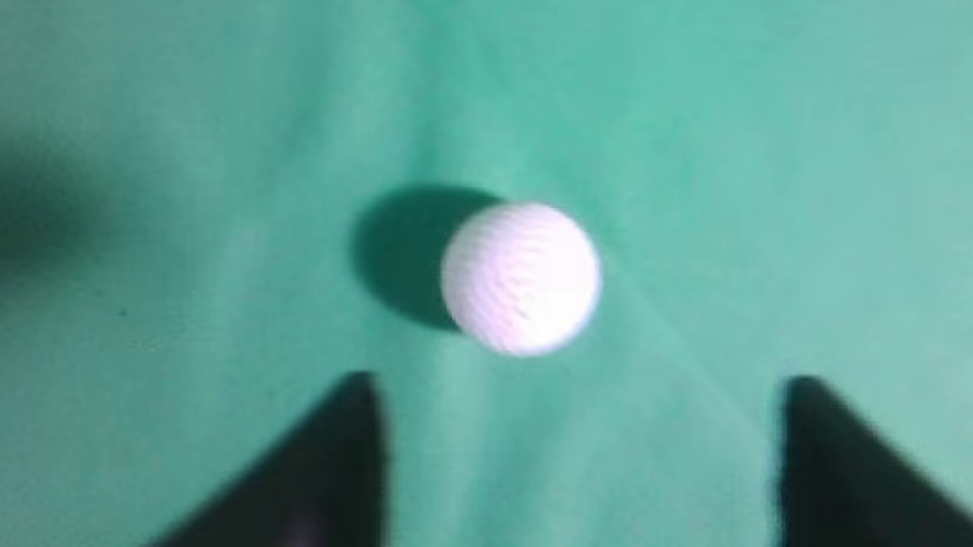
- Not the length, the width: how wide is the white dimpled ball? Round it.
- about 4 cm
- Quick one: depth of the green table cloth? Round it.
- about 25 cm
